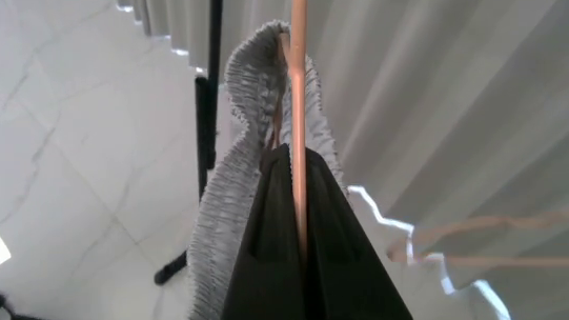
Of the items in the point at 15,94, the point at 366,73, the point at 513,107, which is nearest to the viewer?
the point at 513,107

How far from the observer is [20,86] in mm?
1396

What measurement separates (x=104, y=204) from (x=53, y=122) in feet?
1.529

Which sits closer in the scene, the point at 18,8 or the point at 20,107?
the point at 20,107

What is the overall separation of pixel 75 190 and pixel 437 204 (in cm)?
128.6

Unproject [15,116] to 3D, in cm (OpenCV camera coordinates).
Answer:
(-110.1, -18.0, 130.2)

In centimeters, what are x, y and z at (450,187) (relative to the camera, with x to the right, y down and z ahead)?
(52.9, 8.9, 110.2)

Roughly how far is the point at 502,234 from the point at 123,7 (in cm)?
209.0

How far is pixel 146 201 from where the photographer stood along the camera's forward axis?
122.1 cm

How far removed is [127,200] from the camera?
1.205 meters

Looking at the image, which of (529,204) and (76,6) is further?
(76,6)

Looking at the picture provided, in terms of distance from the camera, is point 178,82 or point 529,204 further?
point 178,82

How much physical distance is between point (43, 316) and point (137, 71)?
112.6cm

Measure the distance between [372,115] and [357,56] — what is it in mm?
202

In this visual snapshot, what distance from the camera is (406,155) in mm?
1158

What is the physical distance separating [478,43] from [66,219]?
52.89 inches

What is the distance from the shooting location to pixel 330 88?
1.239 m

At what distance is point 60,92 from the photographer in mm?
1431

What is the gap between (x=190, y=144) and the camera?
4.637 ft

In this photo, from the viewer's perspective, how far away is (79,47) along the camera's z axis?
1620 millimetres

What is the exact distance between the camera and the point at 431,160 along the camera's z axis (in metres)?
1.094

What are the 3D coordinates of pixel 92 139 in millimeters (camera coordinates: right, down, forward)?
(-787, -85, 1330)

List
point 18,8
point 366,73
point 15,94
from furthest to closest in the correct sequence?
point 18,8 → point 15,94 → point 366,73
